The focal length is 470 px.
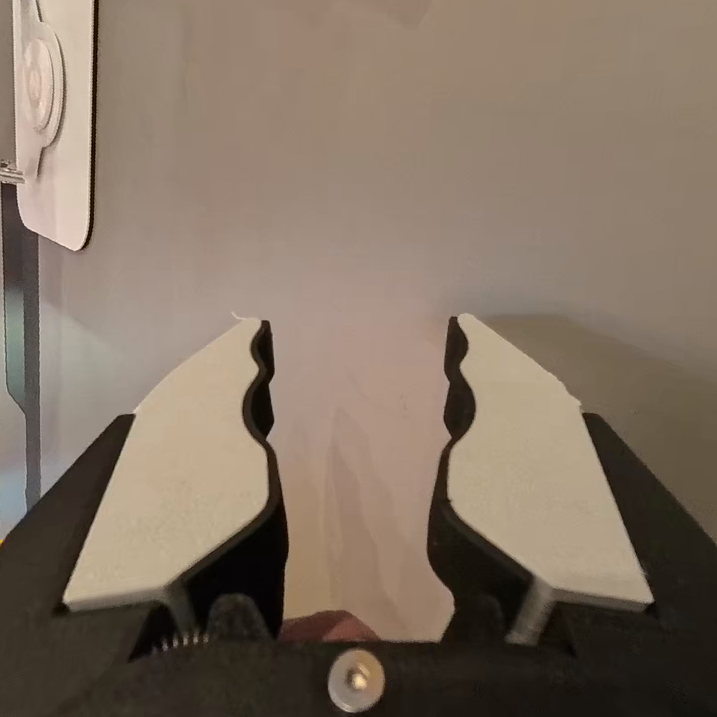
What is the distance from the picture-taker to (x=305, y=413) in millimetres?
208

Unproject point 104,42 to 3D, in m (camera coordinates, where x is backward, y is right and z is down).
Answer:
(-0.299, -0.163, -0.203)

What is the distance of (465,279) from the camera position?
0.150 meters

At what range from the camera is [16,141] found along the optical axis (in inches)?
16.49

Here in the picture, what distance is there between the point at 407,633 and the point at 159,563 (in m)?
0.147

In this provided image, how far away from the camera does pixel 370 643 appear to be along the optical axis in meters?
0.052

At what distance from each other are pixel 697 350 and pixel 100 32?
0.376 metres

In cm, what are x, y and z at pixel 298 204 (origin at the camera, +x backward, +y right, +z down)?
(-19.7, -2.5, -6.5)

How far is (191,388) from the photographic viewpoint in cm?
9.7

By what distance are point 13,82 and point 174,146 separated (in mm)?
300

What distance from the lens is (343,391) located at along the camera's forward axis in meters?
0.191

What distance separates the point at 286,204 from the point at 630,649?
0.190m

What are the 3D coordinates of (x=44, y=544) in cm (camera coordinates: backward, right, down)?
(-6.7, -4.5, 2.7)

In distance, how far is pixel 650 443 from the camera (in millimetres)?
120

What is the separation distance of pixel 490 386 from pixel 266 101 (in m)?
0.174

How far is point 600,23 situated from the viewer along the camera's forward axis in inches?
4.66

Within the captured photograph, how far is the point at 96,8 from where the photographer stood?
0.988ft

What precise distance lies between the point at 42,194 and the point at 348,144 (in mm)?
338
